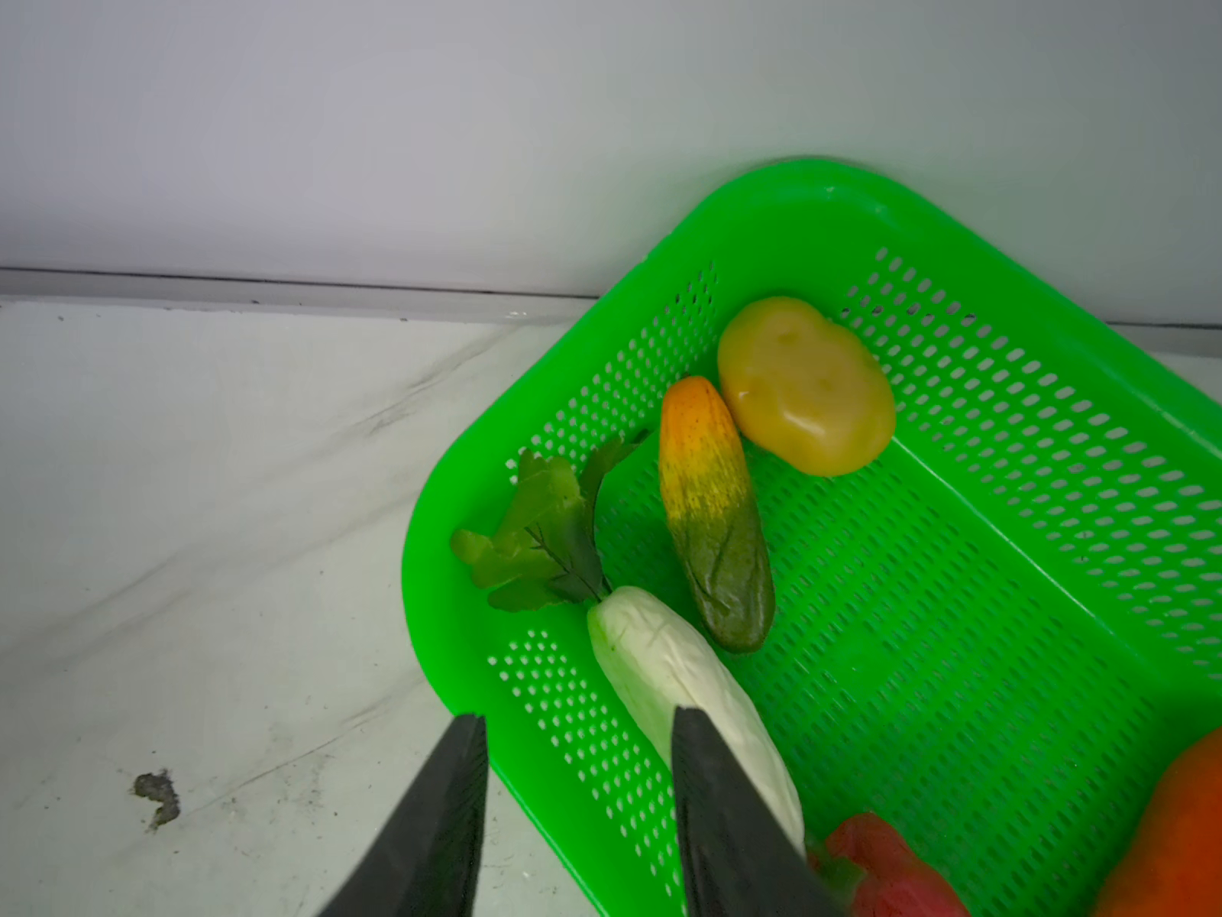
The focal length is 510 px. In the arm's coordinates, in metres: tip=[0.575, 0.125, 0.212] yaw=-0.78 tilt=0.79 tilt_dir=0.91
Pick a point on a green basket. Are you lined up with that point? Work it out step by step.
Green basket: pixel (1048, 587)
Where the gripper would land if lowered vertically: (606, 667)
Error right in the picture ≈ 0.222 m
Error up in the picture ≈ 0.032 m
Picture right, in the arm's axes = (cos(yaw), sin(yaw)) = (cos(-0.78), sin(-0.78)) = (0.711, -0.703)
Picture up, in the arm's axes = (-sin(yaw), cos(yaw)) = (0.703, 0.711)
Move = error right · picture right + error up · picture up = 0.222 · (0.711, -0.703) + 0.032 · (0.703, 0.711) = (0.180, -0.133) m
New position = tip + move = (0.575, 0.125) + (0.180, -0.133) = (0.755, -0.008) m
Distance to move = √(0.180² + (-0.133)²) = 0.224 m
Lined up (within 0.02 m)? 0.224 ≥ 0.02, so no
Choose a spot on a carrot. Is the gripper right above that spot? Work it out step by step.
Carrot: pixel (1180, 870)
Where the gripper would land if lowered vertically: (606, 667)
Error right in the picture ≈ 0.227 m
Error up in the picture ≈ -0.072 m
Picture right, in the arm's axes = (cos(yaw), sin(yaw)) = (cos(-0.78), sin(-0.78)) = (0.711, -0.703)
Picture up, in the arm's axes = (-sin(yaw), cos(yaw)) = (0.703, 0.711)
Move = error right · picture right + error up · picture up = 0.227 · (0.711, -0.703) + (-0.072) · (0.703, 0.711) = (0.111, -0.211) m
New position = tip + move = (0.575, 0.125) + (0.111, -0.211) = (0.686, -0.086) m
Distance to move = √(0.111² + (-0.211)²) = 0.238 m
Lined up (within 0.02 m)? 0.238 ≥ 0.02, so no
